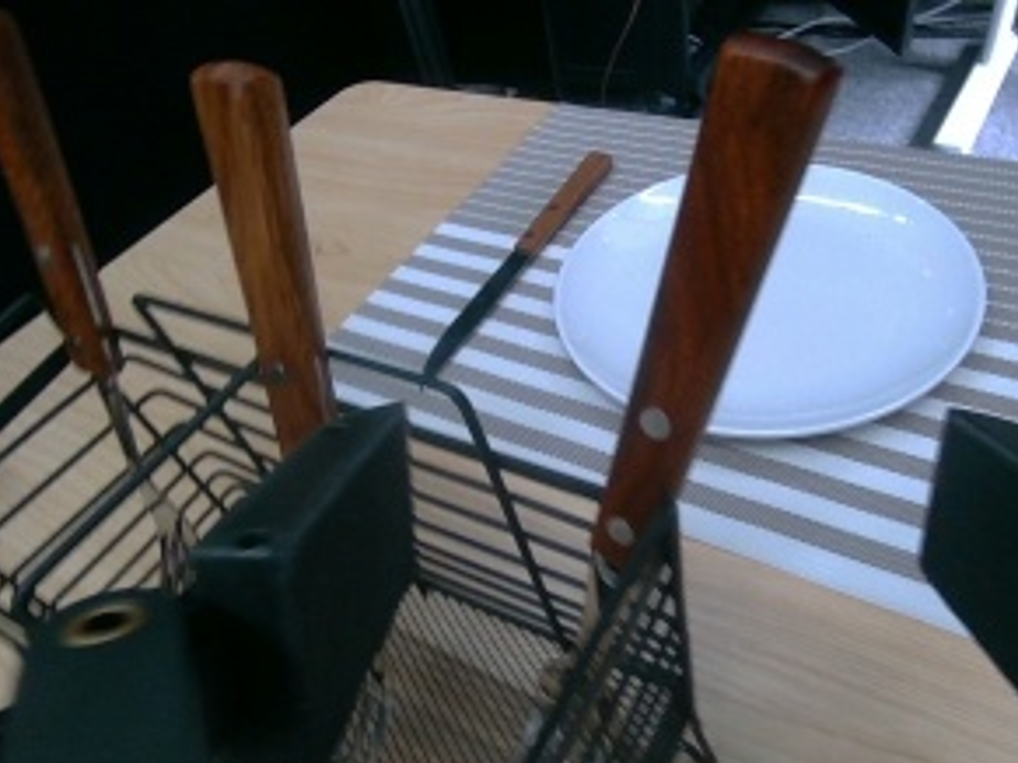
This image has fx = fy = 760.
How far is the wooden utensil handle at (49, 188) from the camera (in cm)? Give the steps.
Physical span ≈ 1.4 cm
Opposite edges: (17, 200), (69, 181)
Span in pixels = √((69 - 17)² + (200 - 181)²) = 55 px
Distance from the camera = focal length × physical span / span in pixels = 760 × 1.4 / 55 = 19.3 cm
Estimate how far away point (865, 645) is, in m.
0.26
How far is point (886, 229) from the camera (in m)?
0.39
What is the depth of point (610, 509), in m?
0.15
